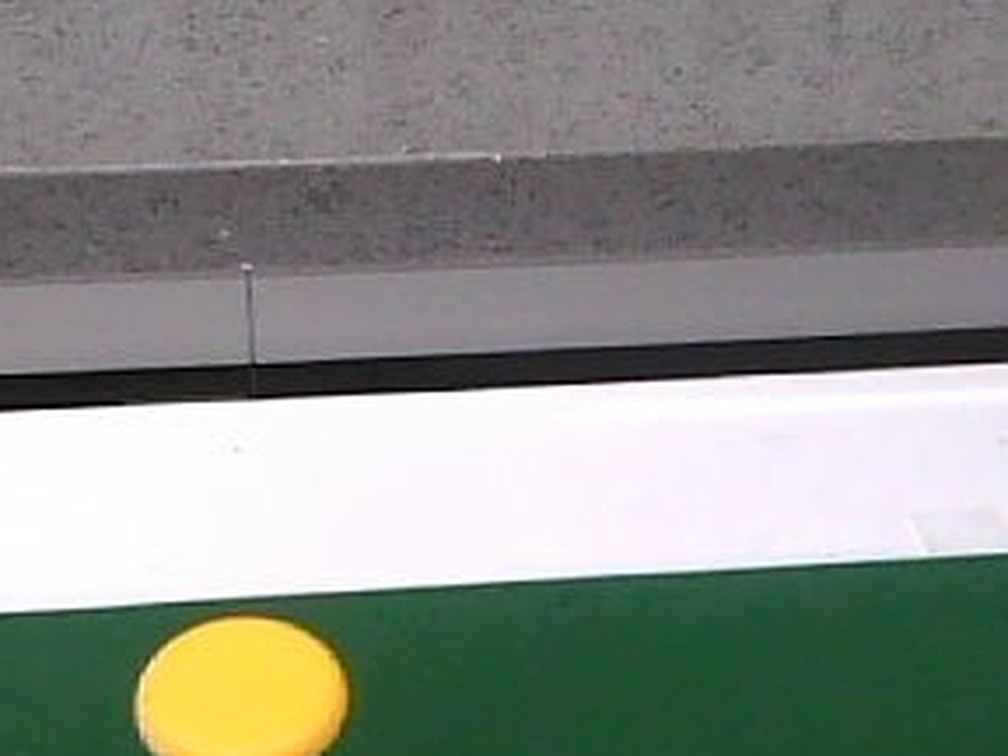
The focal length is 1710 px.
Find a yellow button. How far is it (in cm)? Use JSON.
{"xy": [243, 698], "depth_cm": 31.2}
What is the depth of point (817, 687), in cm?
40.9
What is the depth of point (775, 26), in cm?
59.2
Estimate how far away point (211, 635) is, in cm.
32.3
